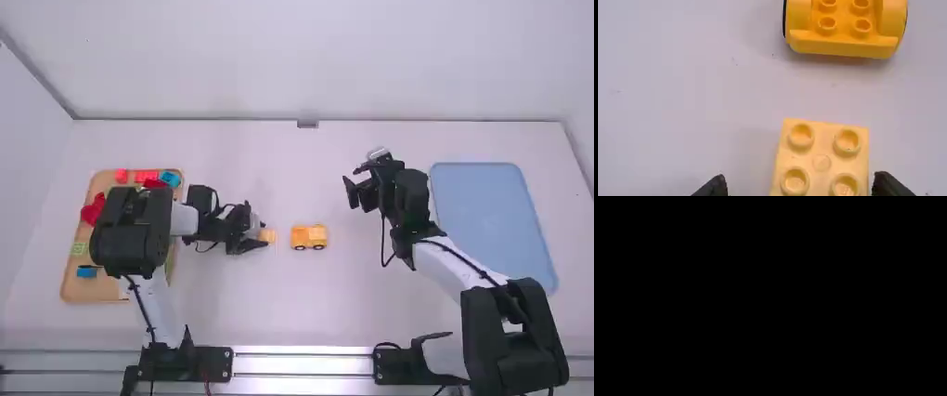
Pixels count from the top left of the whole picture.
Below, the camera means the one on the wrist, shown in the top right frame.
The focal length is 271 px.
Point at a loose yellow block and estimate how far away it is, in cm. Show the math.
Position in the image: (822, 174)
Opposite edges: (770, 186), (868, 186)
Span in pixels = 868 - 770 = 98 px
Actual span ≈ 3.1 cm
Distance = focal length × actual span / span in pixels = 271 × 3.1 / 98 = 8.6 cm
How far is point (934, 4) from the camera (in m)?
0.17
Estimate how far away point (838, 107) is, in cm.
12.9
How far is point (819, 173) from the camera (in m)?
0.09
